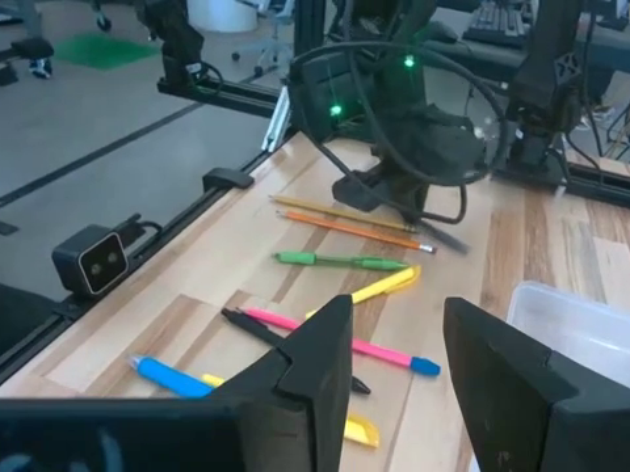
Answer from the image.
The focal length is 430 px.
<question>For someone standing behind the camera and facing the same way, is the green pen at (x=289, y=257) to their right or left of the pink marker at (x=420, y=366)?</question>
<answer>left</answer>
<question>If this photo were flipped vertically, which side would the pink marker at (x=420, y=366) be on, left or right?</question>
<answer>right</answer>
<question>If y increases upward from the bottom of the image, is the y of the pink marker at (x=420, y=366) minus the y of the green pen at (x=289, y=257) positive or negative?</question>
<answer>negative</answer>
<question>Relative to the gripper, which way, right or left in the camera view, is the black pen at (x=248, y=323)'s sideways misalignment?</question>
<answer>left</answer>
